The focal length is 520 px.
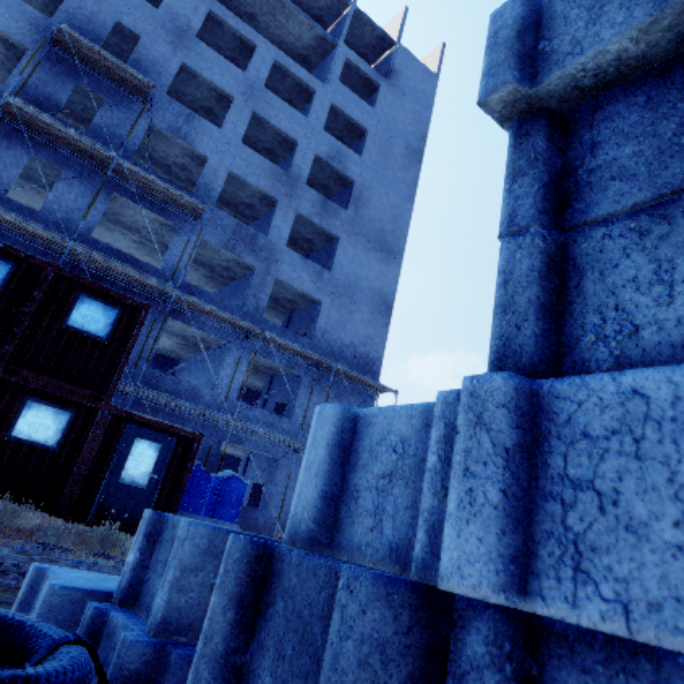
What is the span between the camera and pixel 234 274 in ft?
89.3

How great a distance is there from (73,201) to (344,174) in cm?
1454

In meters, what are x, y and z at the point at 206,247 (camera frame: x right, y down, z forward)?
(-6.57, -4.72, 25.01)

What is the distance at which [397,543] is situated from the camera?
1.19 m

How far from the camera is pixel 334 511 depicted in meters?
1.39

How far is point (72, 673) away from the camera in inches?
58.0

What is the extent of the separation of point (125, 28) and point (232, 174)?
7934 mm

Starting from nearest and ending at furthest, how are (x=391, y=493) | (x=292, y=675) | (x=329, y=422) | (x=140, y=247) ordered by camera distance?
1. (x=292, y=675)
2. (x=391, y=493)
3. (x=329, y=422)
4. (x=140, y=247)

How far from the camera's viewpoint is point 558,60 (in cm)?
121

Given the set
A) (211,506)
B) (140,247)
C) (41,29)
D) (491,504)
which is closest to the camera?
(491,504)

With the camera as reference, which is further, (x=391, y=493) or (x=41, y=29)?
(x=41, y=29)

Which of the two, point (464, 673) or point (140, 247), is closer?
point (464, 673)

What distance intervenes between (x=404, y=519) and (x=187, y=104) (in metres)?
30.6

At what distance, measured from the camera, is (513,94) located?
4.13 ft

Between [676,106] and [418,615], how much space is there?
3.70 feet

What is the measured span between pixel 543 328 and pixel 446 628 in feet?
1.97

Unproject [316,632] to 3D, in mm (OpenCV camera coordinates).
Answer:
(-49, 570, 1095)

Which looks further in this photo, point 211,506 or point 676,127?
point 211,506

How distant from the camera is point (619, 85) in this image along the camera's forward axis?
1.17 meters

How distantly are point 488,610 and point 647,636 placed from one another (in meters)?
0.28

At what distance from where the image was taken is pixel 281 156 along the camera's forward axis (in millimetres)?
29653

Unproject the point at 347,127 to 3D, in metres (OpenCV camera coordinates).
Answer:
(0.36, -13.71, 31.65)

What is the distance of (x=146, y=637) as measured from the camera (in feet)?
6.20
